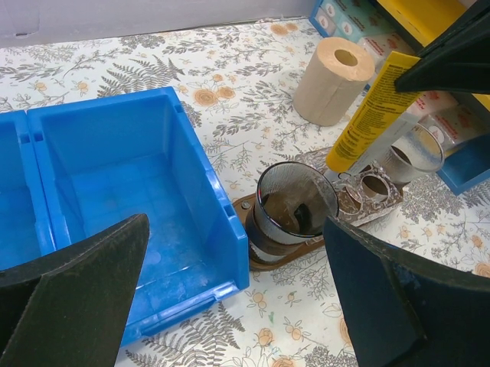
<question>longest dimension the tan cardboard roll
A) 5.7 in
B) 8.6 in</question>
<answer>A) 5.7 in</answer>
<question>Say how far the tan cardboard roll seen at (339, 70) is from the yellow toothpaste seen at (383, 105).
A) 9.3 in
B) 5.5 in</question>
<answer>A) 9.3 in</answer>
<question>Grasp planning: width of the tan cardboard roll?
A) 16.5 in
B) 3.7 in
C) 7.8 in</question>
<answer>B) 3.7 in</answer>
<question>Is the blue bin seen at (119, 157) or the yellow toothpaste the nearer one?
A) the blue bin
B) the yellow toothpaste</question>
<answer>B) the yellow toothpaste</answer>
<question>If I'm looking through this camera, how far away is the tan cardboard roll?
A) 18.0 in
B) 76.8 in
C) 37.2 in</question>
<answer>A) 18.0 in</answer>
